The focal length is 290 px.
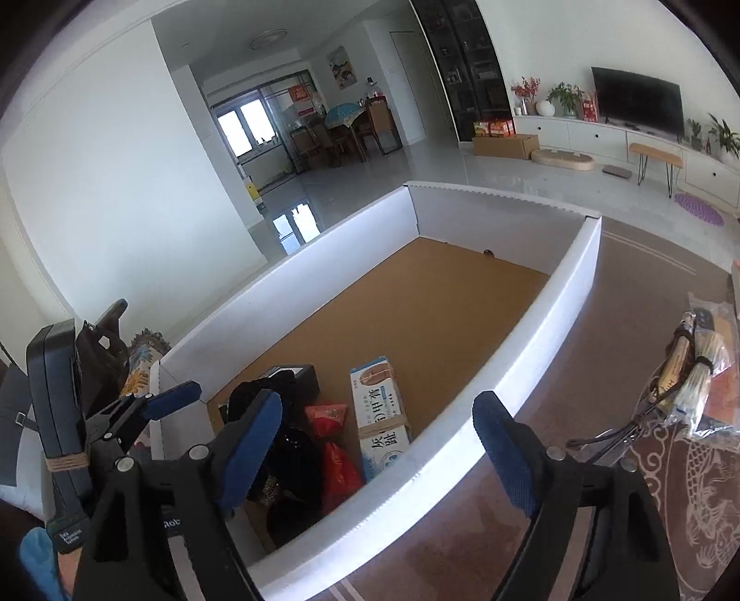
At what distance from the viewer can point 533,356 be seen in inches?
6.72

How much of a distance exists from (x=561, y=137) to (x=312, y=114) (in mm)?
4336

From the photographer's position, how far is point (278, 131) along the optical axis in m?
4.123

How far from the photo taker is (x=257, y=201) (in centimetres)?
332.5

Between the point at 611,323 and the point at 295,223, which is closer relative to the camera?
the point at 611,323

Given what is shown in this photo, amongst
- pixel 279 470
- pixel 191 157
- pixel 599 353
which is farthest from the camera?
pixel 191 157

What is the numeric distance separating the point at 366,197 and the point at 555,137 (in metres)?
1.908

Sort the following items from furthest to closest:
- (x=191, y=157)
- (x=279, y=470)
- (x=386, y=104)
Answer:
(x=386, y=104), (x=191, y=157), (x=279, y=470)

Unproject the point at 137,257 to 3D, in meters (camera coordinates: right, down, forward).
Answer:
(-1.478, -0.374, 1.292)

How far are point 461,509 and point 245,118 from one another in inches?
218.56

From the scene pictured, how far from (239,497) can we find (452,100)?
3.604 metres

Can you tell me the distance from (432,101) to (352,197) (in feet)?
8.913

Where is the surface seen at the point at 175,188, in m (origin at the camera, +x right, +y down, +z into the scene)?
(-1.206, -0.784, 1.291)

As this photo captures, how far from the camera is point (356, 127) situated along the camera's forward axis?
3.440m

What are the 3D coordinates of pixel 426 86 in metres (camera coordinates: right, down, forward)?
(0.816, -3.603, 3.312)

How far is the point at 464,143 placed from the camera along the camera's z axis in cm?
272.1

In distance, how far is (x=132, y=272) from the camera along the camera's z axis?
1.297m

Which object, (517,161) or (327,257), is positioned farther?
(517,161)

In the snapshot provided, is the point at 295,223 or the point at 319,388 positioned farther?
the point at 295,223

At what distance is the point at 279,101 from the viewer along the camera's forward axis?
12.521 ft

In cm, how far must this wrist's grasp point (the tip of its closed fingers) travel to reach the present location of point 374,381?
11.5

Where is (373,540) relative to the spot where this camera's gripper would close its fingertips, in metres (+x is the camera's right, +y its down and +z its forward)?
(-0.001, 0.102, 0.007)

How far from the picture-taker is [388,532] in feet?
0.477

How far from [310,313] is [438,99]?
188.25 inches

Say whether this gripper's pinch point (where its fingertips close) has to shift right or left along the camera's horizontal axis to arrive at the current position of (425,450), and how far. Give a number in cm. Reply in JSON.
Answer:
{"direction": "right", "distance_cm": 2.5}

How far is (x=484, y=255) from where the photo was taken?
14.83 inches

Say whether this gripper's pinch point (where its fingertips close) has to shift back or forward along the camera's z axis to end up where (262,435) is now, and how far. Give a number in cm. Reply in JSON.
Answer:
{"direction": "back", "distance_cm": 4.0}
